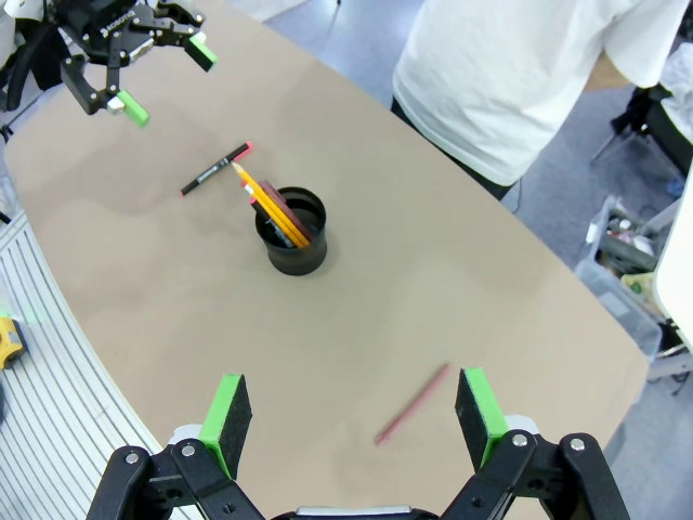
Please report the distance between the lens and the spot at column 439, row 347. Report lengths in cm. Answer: about 50.5 cm
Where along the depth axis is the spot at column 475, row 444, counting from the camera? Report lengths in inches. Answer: about 4.3 in
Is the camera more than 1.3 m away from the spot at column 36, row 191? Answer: no
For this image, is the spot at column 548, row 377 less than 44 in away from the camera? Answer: yes
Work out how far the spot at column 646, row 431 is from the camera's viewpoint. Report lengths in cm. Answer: about 134.7 cm
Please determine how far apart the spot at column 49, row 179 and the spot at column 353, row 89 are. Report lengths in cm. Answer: about 58.6 cm
